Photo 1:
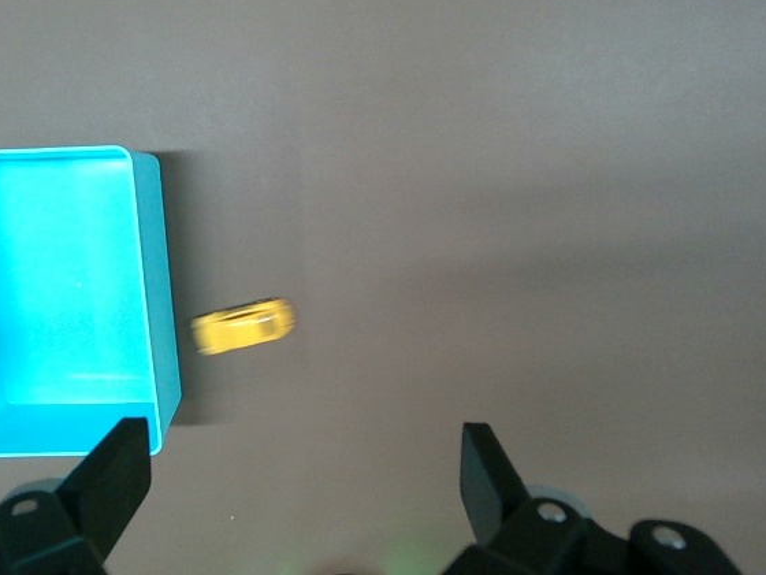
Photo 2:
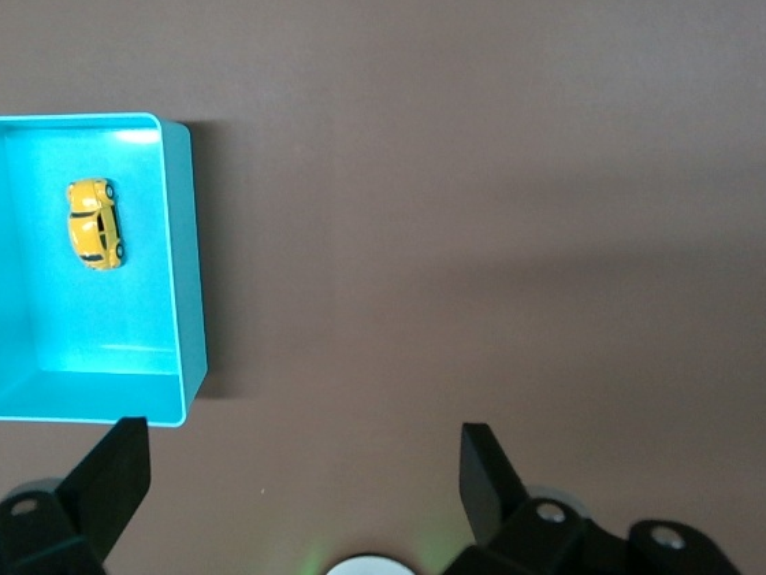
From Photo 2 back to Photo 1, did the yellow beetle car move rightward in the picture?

Yes.

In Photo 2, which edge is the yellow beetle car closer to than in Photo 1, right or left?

Left.

